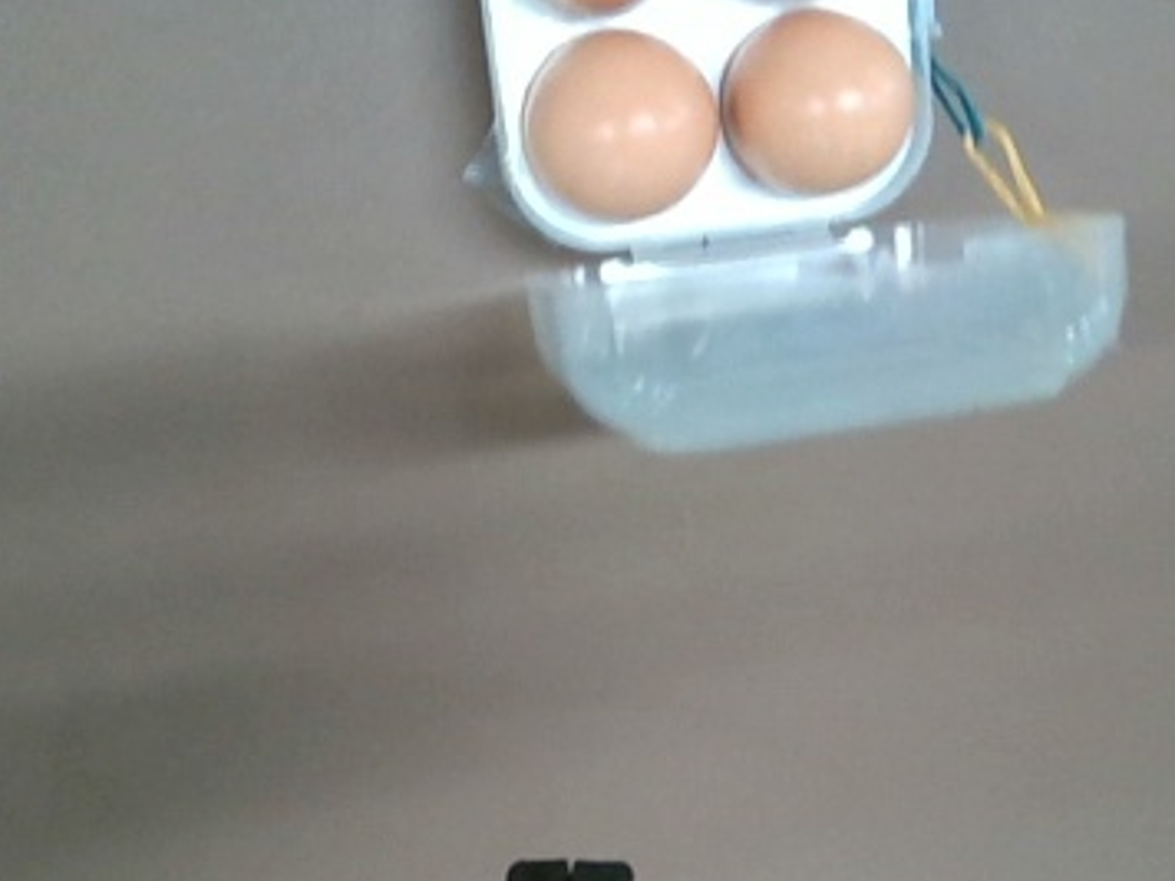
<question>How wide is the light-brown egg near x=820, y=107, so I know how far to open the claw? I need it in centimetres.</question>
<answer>4.2 cm</answer>
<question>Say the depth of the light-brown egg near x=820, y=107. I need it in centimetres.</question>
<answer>27.2 cm</answer>
